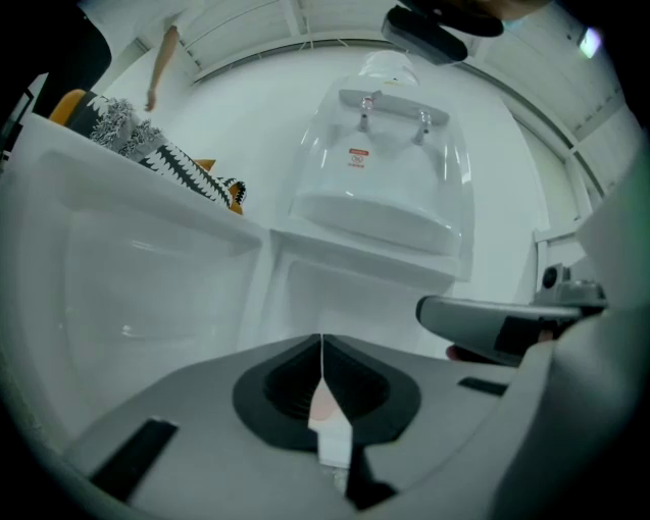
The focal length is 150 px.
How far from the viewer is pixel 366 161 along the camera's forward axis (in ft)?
0.766

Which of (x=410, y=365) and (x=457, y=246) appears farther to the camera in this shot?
(x=457, y=246)

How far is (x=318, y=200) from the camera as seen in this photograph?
0.178 m

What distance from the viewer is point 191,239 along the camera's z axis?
0.464 ft

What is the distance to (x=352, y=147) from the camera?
0.240 meters

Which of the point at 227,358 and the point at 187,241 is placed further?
the point at 187,241

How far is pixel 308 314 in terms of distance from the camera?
1.250 ft

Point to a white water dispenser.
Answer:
(382, 152)

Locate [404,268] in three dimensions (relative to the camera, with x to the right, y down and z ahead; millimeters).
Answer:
(112, 12, 202)

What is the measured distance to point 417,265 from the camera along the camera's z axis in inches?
6.83

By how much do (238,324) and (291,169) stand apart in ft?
0.802

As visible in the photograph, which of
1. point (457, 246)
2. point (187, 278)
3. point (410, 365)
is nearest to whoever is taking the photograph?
point (410, 365)

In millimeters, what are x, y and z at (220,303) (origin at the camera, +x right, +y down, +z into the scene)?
(-142, 60, 183)

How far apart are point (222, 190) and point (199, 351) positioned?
1.579ft

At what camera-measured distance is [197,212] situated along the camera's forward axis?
4.68 inches

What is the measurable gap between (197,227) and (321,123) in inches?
10.67

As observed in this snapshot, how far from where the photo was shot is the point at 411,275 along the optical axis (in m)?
0.209

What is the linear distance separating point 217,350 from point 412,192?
0.387 meters
